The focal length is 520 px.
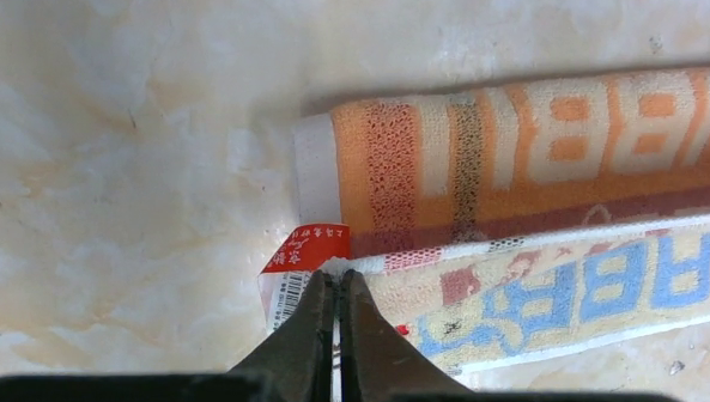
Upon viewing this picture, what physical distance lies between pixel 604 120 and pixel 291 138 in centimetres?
12.7

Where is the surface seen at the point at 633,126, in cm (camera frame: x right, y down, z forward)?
(11.6, -3.1, 21.9)

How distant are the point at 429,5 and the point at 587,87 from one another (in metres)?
0.073

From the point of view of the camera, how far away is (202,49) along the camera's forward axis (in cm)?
18.0

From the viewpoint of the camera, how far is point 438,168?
206mm

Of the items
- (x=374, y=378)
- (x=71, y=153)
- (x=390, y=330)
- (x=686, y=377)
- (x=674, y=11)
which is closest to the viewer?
(x=374, y=378)

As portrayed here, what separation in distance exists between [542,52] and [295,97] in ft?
0.329

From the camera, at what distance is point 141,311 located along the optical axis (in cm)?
20.3

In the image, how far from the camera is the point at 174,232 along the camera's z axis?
197 mm

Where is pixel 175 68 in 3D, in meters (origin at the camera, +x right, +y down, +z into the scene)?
(-0.063, -0.046, 0.180)

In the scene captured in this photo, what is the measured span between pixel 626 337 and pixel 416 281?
0.128m

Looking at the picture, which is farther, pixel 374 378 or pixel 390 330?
pixel 390 330

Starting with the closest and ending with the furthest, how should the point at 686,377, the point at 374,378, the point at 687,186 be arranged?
the point at 374,378
the point at 687,186
the point at 686,377

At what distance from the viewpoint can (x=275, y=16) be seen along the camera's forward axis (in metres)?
0.182

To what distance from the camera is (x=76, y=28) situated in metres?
0.169

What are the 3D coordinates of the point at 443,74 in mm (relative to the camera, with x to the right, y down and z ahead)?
(34, -49, 202)

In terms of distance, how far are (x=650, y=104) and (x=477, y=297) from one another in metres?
0.108

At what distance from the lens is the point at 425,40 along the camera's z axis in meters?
0.197

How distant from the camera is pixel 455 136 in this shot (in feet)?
0.662

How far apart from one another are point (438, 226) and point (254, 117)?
88 millimetres

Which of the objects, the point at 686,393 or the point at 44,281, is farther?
the point at 686,393

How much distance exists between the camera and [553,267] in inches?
9.28

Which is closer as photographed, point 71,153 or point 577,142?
point 71,153
